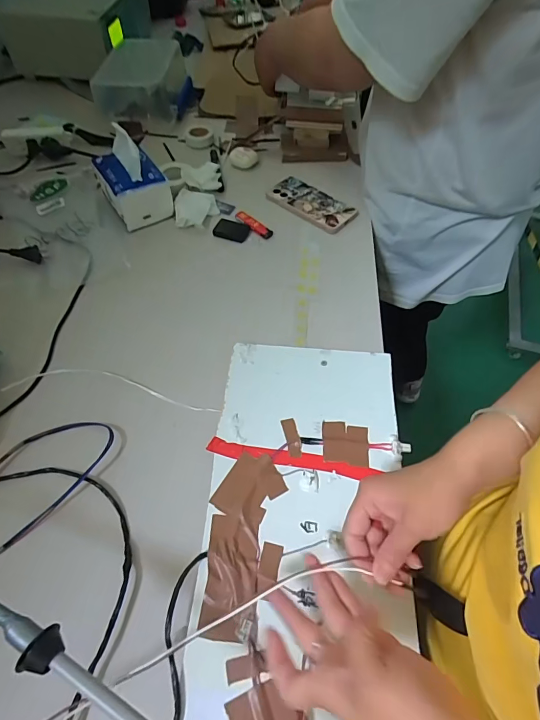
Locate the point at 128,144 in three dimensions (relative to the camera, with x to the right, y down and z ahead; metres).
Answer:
(-0.221, -0.338, 0.619)

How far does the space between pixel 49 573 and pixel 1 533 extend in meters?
0.076

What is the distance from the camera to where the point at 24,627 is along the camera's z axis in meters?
0.273

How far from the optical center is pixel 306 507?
41.0 centimetres

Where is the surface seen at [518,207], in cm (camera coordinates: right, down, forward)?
(39.9, -24.5, 62.3)

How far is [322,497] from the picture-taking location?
41.4cm

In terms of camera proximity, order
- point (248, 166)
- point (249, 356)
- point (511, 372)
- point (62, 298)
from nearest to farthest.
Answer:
1. point (249, 356)
2. point (62, 298)
3. point (248, 166)
4. point (511, 372)

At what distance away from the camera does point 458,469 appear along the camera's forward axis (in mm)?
328

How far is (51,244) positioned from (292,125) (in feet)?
1.647

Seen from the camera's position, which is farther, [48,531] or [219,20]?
[219,20]

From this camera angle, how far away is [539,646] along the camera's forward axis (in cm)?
18.6

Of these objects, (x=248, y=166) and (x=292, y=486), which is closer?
(x=292, y=486)

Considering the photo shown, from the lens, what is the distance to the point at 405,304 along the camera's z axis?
0.780 metres

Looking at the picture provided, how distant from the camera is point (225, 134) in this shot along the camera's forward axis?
0.851 metres

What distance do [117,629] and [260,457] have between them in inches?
8.08

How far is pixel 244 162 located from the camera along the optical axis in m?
0.782

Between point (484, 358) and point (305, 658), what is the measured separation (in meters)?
2.117

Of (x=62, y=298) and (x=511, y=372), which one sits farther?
(x=511, y=372)

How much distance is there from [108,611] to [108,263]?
1.624ft

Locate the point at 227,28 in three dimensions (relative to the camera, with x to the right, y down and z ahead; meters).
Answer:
(-0.125, -0.977, 1.166)

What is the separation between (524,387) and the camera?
0.354 meters

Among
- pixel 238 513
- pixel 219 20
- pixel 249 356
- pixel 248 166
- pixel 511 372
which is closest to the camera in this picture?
pixel 238 513

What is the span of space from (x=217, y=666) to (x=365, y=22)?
684 mm
